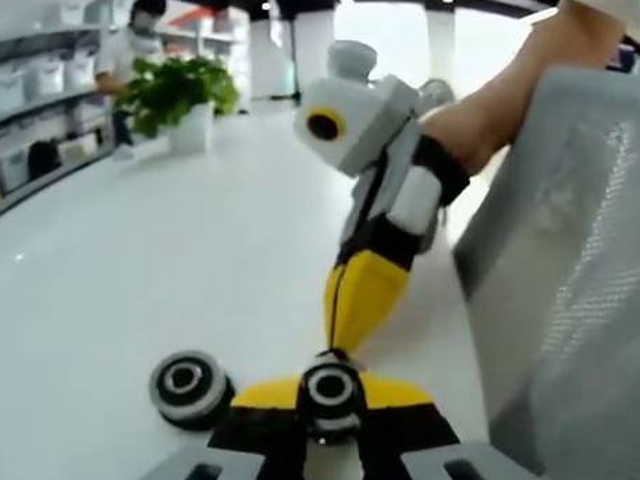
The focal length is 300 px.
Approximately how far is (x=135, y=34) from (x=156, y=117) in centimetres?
99.8

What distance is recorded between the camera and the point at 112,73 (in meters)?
1.02

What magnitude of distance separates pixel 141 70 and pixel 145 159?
0.28 m

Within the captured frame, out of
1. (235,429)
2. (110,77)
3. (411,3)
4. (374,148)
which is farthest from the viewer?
(411,3)

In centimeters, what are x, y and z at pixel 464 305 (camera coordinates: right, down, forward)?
(10.1, 4.6, 18.7)

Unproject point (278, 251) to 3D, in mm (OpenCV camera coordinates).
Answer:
(-37, 10, 264)

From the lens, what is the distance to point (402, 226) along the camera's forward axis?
5.53 inches

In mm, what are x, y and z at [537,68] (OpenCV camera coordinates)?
(194, -154, 178)

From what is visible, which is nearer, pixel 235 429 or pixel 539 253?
pixel 235 429

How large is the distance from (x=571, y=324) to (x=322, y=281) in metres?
0.17

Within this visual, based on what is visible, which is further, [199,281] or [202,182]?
[202,182]

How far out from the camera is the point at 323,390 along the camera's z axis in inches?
4.71

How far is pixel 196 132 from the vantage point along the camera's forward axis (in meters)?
0.74

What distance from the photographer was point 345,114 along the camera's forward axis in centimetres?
17.4

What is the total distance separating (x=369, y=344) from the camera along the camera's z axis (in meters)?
0.17

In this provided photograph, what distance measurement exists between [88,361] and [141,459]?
0.09 metres

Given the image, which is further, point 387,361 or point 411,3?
point 411,3

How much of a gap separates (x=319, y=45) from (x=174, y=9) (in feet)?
8.67

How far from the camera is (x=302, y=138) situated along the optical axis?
0.20 meters

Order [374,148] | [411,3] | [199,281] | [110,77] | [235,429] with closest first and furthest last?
[235,429] < [374,148] < [199,281] < [110,77] < [411,3]

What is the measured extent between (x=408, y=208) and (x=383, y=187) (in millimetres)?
31

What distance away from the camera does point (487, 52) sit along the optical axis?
12.057ft

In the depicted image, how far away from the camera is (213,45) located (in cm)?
325.5
